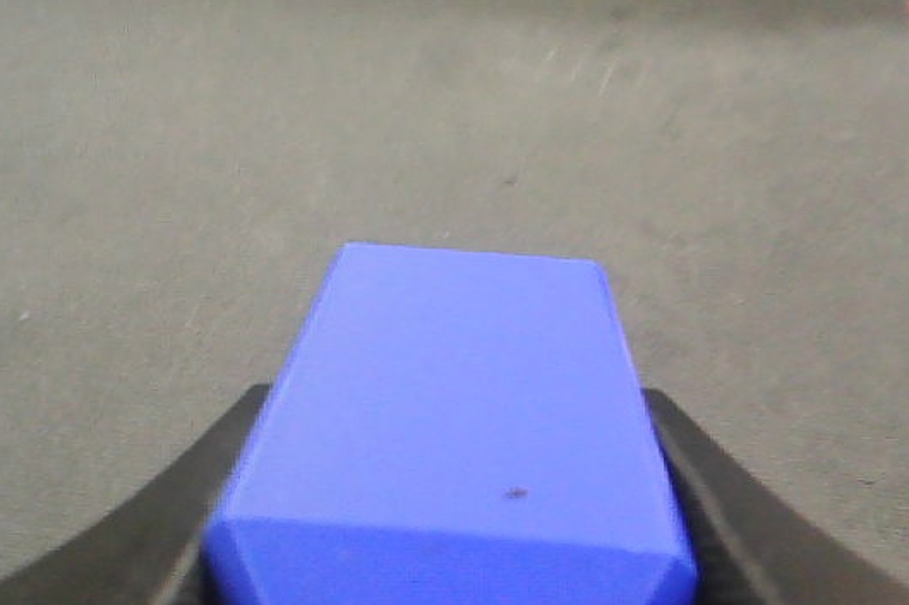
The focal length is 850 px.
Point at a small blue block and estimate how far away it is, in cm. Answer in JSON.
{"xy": [460, 420], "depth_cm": 9.9}
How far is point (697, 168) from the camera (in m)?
0.47
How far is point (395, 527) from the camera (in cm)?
8.2
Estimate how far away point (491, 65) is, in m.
0.53
